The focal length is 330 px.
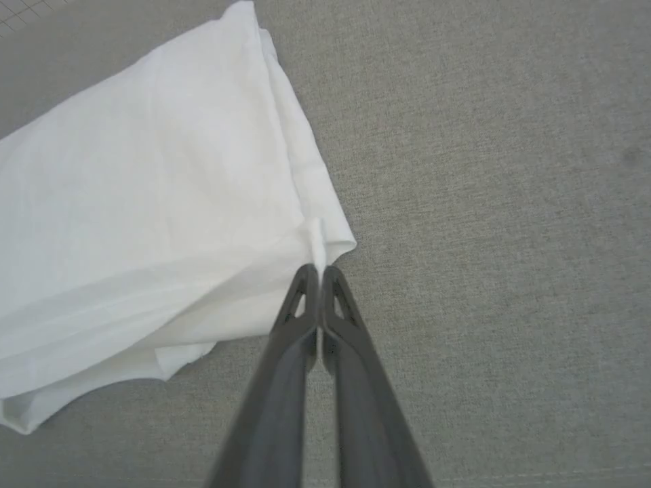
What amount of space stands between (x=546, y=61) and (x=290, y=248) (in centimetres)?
16.3

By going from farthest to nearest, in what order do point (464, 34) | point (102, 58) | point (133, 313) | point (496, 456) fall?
point (102, 58)
point (464, 34)
point (133, 313)
point (496, 456)

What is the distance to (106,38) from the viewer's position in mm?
272

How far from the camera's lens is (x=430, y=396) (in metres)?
0.15

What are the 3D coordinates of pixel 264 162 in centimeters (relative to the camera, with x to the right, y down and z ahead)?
(-3.0, -4.0, 16.3)

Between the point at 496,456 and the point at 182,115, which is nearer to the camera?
the point at 496,456

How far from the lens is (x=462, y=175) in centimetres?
16.7

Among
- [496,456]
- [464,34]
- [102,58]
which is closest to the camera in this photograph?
[496,456]

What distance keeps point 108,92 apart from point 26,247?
4.42 inches

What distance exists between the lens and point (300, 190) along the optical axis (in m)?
0.16

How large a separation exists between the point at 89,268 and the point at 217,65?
13.6 centimetres

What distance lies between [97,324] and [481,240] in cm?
19.5

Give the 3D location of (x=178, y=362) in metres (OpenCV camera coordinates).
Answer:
(-0.076, 0.062, 0.168)

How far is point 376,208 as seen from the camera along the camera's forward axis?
6.72 inches

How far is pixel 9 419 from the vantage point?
18.7 centimetres

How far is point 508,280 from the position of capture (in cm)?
15.1

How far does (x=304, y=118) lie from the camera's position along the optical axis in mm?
183

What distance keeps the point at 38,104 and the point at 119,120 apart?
0.15m

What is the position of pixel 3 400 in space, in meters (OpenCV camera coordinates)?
(-0.200, 0.098, 0.188)

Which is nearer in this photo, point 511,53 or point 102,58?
point 511,53

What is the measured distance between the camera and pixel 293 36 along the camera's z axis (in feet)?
0.71

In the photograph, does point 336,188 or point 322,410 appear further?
point 336,188

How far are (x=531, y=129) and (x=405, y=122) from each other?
2.38 inches
